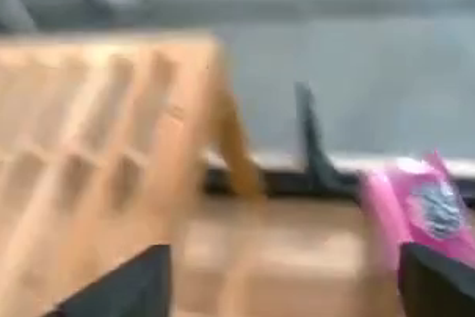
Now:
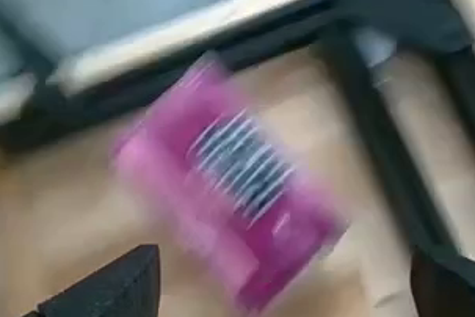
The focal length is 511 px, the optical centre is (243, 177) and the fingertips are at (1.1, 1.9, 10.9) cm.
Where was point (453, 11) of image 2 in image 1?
out of view
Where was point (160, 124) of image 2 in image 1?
[398, 177]
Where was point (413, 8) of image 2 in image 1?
out of view
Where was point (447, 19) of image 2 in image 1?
out of view
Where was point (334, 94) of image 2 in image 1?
out of view
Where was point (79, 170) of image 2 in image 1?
[306, 220]
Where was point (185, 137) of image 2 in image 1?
[410, 189]
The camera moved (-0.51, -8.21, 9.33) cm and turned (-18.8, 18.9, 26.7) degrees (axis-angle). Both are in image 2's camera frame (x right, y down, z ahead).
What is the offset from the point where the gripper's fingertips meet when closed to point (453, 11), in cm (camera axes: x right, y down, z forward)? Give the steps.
Same point in image 1: out of view, so can't triangulate
Estimated depth ~ 27.3 cm
Right of the camera = (x - centre x) * depth / focal length = (453 - 243) * 27.3 / 511 = 11.2 cm
Down from the camera = (y - centre y) * depth / focal length = (11 - 177) * 27.3 / 511 = -8.9 cm
From the fingertips = (right, down, depth) - fingertips = (11.2, -8.9, 27.3) - (1.1, 1.9, 10.9) = (10.1, -10.8, 16.4) cm
Between the fingers? no
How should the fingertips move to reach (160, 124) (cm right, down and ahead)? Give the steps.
Same point in image 1: (398, 177)
Lens distortion: small
With the camera's turn undone = (398, 177) rotated by (18.8, -18.9, -26.7) degrees = (177, -23)
Disparity in y = -23 - 124 = -147 px
Pixels from centre = -23 - 177 = -200 px
Depth = (focal length * move down - pixels from centre * move ahead) / disparity = (511 * (-8.21) - (-200) * 9.33) / (-147) = (-4195.31 - (-1866)) / (-147) = -2329.31 / (-147) = 15.8 cm
Right of the camera = (x - centre x) * depth / focal length = (160 - 243) * 15.8 / 511 = -2.6 cm
Down from the camera = (y - centre y) * depth / focal length = (124 - 177) * 15.8 / 511 = -1.6 cm
From the fingertips = (right, down, depth) - fingertips = (-2.6, -1.6, 15.8) - (1.1, 1.9, 10.9) = (-3.7, -3.5, 4.9) cm
Between the fingers? no
